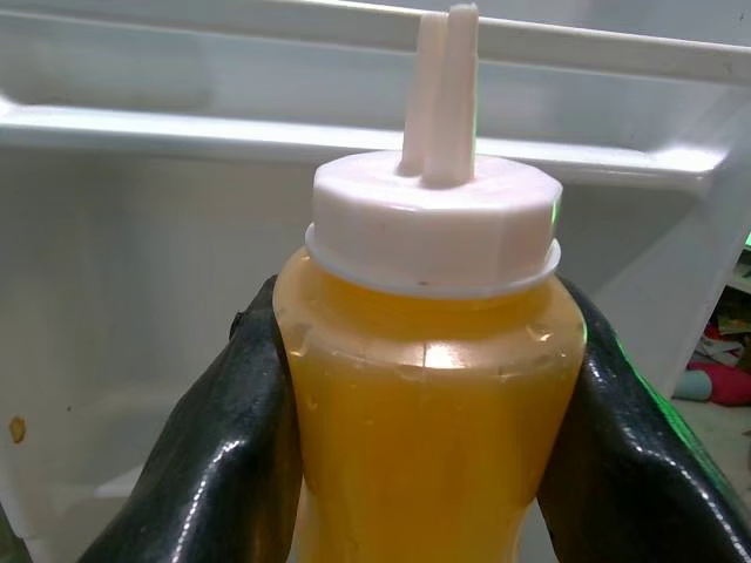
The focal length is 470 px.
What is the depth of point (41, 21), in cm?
16.4
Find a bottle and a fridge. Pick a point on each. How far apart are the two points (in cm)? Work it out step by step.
Bottle: at (431, 327), depth ≈ 5.8 cm
Fridge: at (168, 126), depth ≈ 17.6 cm
Difference in the image plane ≈ 10.6 cm
Depth difference = 17.6 − 5.8 = 11.8 cm
Straight-line distance = √(difference in the image plane² + depth difference²) = √(10.6² + 11.8²) = 15.9 cm
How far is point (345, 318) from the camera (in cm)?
6.1
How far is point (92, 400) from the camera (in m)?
0.290
